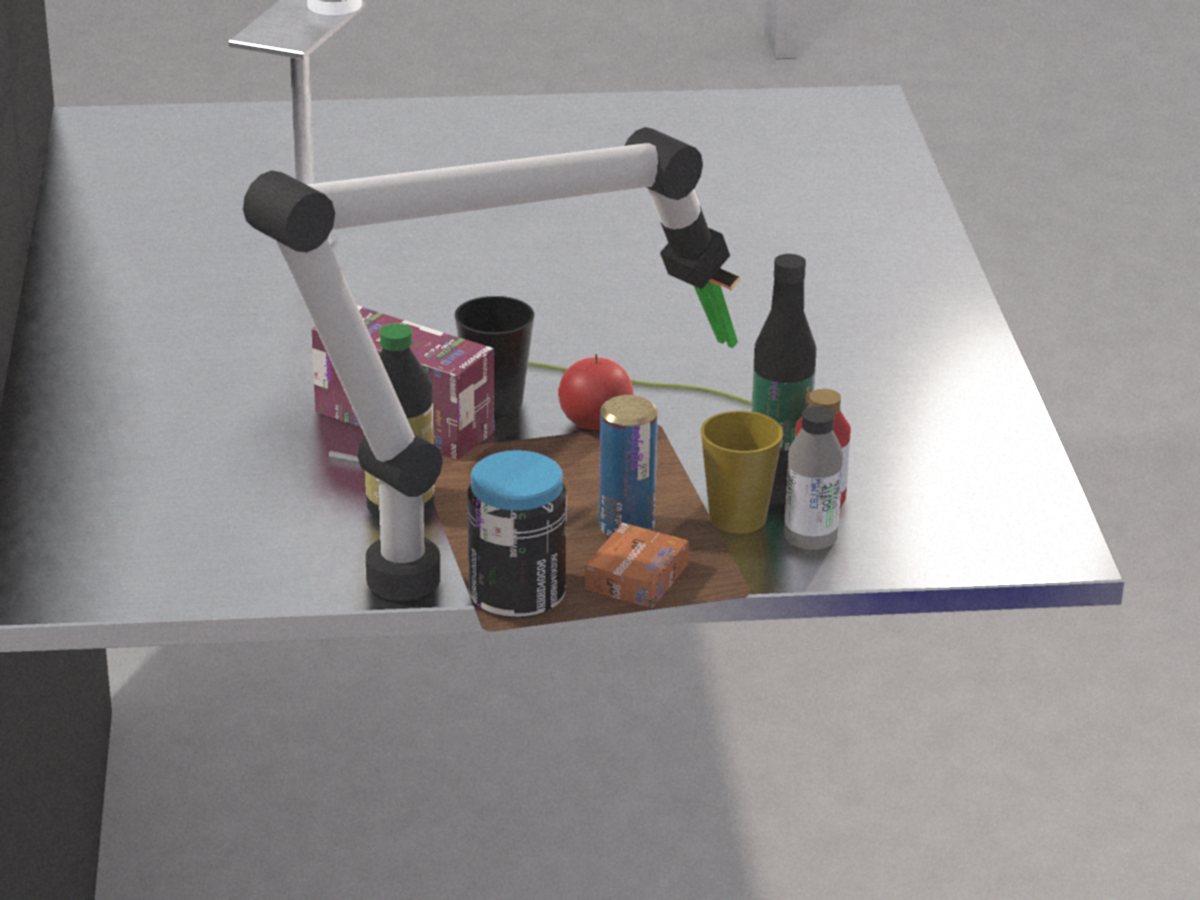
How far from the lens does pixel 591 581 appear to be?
2.583m

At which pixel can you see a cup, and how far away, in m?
[739, 468], 2.629 m

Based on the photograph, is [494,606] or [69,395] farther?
[69,395]

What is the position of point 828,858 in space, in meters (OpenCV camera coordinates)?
(0.303, 0.541, 3.731)

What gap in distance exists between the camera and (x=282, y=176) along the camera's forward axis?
91.15 inches

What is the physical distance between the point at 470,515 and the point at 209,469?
364mm

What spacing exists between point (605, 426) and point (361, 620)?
0.942ft

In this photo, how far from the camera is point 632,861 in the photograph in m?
3.721

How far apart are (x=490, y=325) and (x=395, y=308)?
0.210 m

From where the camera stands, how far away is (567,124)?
3.469 metres

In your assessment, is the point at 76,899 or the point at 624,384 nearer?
the point at 624,384

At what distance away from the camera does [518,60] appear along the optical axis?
5.983 metres

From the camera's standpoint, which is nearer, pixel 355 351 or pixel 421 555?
pixel 355 351

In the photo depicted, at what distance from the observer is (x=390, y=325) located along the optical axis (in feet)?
8.617

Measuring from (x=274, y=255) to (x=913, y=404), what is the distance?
75.6 centimetres

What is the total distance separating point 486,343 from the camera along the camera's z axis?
280.8cm

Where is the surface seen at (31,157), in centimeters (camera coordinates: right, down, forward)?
(-65.1, -33.5, 322.6)

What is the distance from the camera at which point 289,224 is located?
2.285m
